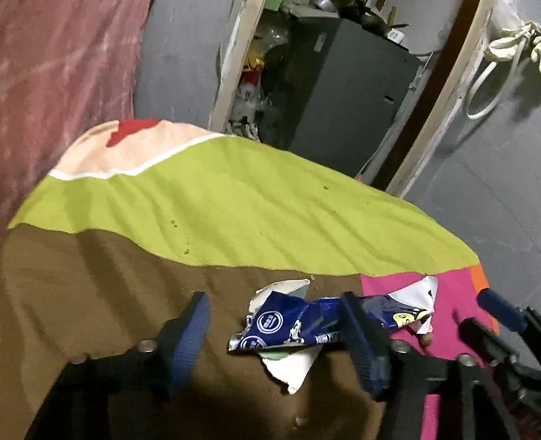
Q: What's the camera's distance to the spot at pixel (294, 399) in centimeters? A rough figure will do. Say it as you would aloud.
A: ten centimetres
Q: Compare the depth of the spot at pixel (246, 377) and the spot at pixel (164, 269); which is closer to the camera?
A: the spot at pixel (246, 377)
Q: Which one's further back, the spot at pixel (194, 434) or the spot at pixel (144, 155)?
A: the spot at pixel (144, 155)
